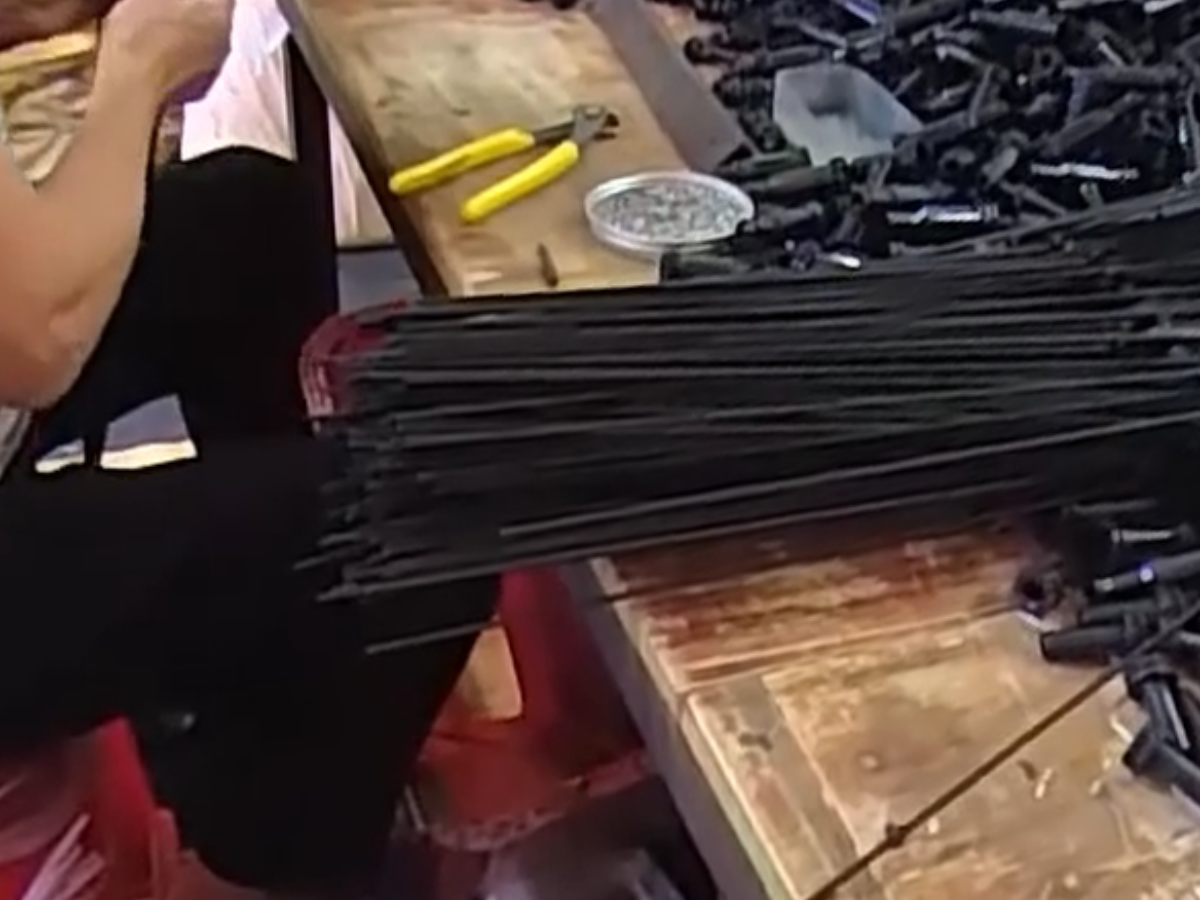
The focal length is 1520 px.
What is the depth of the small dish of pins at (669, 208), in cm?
84.9
